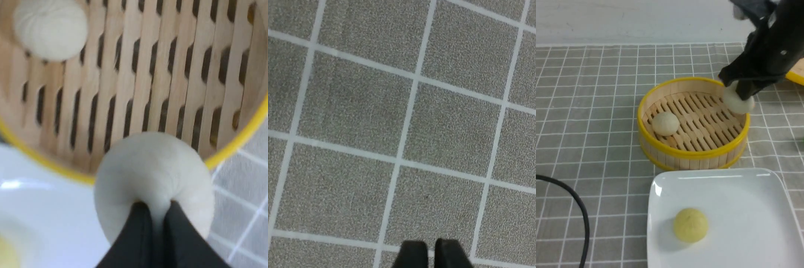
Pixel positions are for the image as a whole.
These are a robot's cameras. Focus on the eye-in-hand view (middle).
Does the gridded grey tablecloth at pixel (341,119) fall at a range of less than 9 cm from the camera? No.
